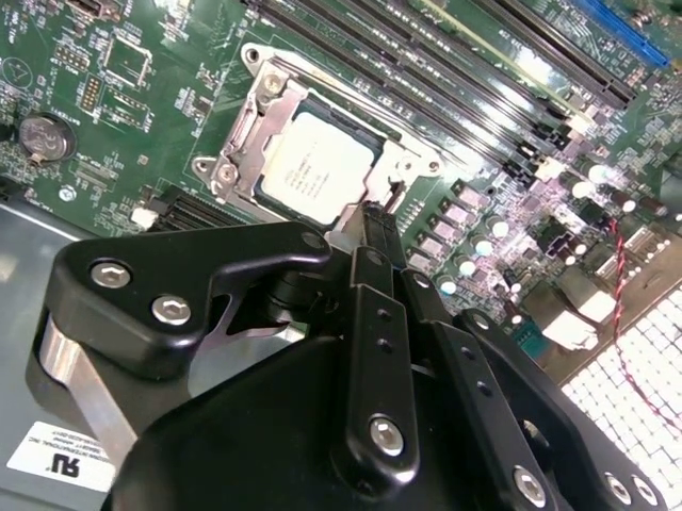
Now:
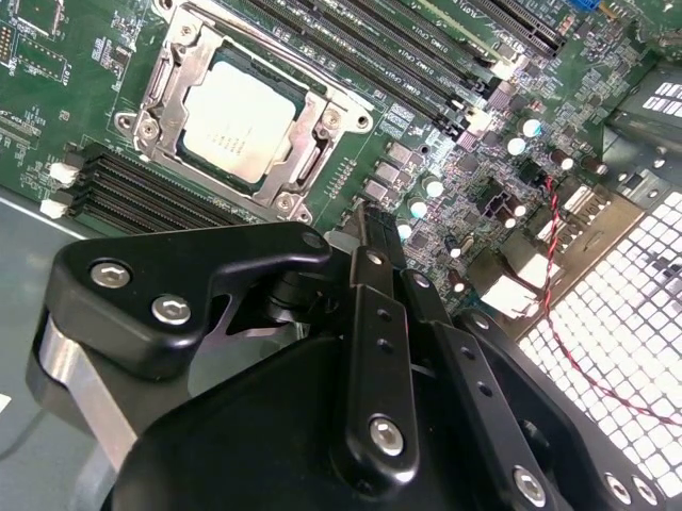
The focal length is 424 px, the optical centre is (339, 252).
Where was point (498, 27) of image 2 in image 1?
[570, 79]
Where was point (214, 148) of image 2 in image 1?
[291, 192]
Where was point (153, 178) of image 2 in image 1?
[228, 219]
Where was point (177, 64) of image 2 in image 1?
[260, 114]
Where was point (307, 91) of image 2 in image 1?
[385, 139]
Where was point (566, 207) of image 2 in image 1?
[626, 245]
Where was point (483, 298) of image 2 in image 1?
[543, 331]
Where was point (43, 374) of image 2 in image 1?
on the gripper
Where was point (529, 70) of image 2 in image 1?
[596, 118]
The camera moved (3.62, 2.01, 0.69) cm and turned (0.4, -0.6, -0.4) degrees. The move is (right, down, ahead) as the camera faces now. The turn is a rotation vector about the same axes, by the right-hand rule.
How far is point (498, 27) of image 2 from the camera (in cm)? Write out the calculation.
Match in image 1: (570, 79)
Lens distortion: small
Without the rotation = (570, 79) rotated by (-0.4, 0.6, 0.4) degrees = (576, 83)
Disparity in x = 576 - 498 = 78 px
Pixels from centre = 576 - 339 = 237 px
Depth = (focal length * move right - pixels from centre * move ahead) / disparity = (424 * 3.62 - 237 * 0.69) / 78 = (1534.88 - 163.53) / 78 = 1371.35 / 78 = 17.6 cm
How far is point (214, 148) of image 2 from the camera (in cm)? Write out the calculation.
Match in image 1: (291, 192)
Lens distortion: small
Without the rotation = (291, 192) rotated by (-0.4, 0.6, 0.4) degrees = (296, 195)
Disparity in x = 296 - 214 = 82 px
Pixels from centre = 296 - 339 = -43 px
Depth = (focal length * move right - pixels from centre * move ahead) / disparity = (424 * 3.62 - (-43) * 0.69) / 82 = (1534.88 - (-29.67)) / 82 = 1564.55 / 82 = 19.1 cm
